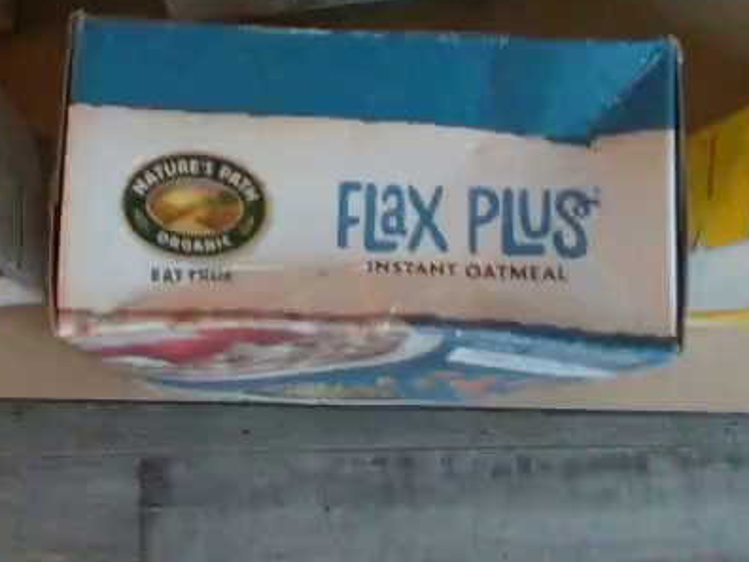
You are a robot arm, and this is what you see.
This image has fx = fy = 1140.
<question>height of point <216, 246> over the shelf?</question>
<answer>20.0 cm.</answer>
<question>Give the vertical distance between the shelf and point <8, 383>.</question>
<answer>0.0 cm.</answer>
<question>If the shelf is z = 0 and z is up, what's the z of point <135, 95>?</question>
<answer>20.2 cm.</answer>
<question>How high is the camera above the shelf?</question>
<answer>42.8 cm.</answer>
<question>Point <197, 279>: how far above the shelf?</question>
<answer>20.0 cm.</answer>
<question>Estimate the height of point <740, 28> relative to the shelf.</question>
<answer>0.0 cm.</answer>
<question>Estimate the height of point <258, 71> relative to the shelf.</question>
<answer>20.1 cm.</answer>
